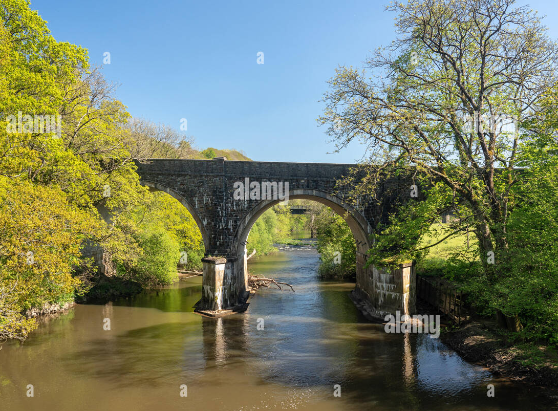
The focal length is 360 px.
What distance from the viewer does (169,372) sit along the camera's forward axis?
1269 cm

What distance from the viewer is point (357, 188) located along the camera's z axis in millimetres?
15313

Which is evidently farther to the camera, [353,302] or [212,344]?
[353,302]

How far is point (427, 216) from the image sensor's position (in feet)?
49.4

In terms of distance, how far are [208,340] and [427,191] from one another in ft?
38.4

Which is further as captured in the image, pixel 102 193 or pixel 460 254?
pixel 102 193

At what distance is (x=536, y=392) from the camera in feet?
37.3

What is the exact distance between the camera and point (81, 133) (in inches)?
755

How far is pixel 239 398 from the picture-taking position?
431 inches

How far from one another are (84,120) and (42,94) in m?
3.48

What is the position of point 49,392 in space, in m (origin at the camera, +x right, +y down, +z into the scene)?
(-7.24, 5.91, 10.91)

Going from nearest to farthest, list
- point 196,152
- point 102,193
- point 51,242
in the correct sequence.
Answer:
point 51,242
point 102,193
point 196,152

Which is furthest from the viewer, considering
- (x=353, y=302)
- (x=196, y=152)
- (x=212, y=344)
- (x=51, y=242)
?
(x=196, y=152)

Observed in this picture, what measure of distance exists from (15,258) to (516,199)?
1852 cm

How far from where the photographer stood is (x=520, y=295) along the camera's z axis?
11.3 meters

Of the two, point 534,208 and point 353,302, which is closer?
point 534,208

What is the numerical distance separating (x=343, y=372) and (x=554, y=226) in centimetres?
807

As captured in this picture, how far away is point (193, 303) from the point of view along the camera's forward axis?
2286 cm

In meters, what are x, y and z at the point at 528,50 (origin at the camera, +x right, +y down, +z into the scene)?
(9.01, -5.61, 13.80)

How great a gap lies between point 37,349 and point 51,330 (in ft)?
8.88

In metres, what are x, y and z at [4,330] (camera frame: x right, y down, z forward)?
(-8.66, 3.94, 10.91)

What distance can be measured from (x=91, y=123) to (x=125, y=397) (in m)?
14.7

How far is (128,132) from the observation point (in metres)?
21.6
